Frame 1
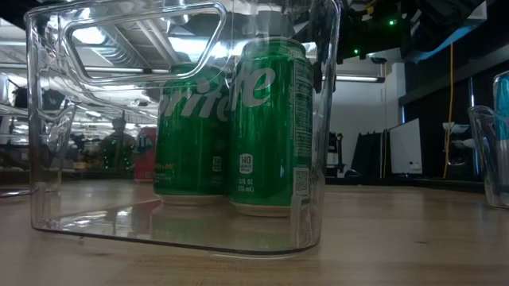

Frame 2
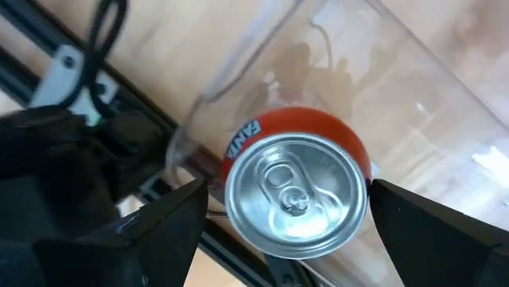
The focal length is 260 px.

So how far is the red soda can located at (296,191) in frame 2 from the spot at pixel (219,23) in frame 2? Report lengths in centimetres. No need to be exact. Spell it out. sixteen centimetres
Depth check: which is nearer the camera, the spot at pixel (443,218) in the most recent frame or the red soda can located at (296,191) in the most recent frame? the spot at pixel (443,218) in the most recent frame
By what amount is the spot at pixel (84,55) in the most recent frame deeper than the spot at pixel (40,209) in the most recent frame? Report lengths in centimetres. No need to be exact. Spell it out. eleven centimetres
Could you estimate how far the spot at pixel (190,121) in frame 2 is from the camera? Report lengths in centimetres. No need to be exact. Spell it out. twenty-three centimetres
